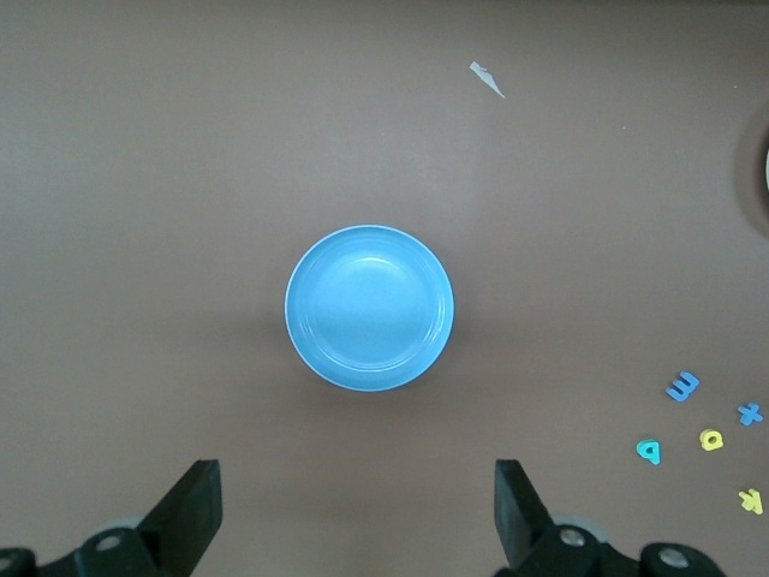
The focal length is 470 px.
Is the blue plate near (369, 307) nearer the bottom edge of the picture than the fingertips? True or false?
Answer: false
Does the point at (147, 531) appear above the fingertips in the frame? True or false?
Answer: false
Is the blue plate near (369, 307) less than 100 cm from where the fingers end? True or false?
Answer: true
